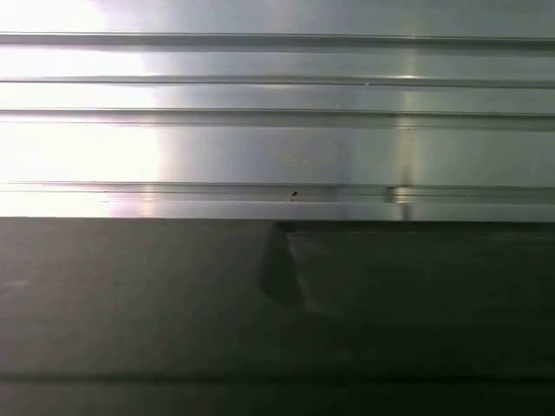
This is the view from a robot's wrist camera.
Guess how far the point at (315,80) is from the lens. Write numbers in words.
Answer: nineteen centimetres
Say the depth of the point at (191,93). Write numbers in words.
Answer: twenty centimetres
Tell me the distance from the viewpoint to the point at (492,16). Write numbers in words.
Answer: eighteen centimetres
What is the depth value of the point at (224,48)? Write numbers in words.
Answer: nineteen centimetres
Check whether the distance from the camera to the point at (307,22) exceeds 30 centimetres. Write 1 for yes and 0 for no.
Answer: 0
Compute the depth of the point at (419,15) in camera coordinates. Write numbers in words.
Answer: eighteen centimetres
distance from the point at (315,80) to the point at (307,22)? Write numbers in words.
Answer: three centimetres
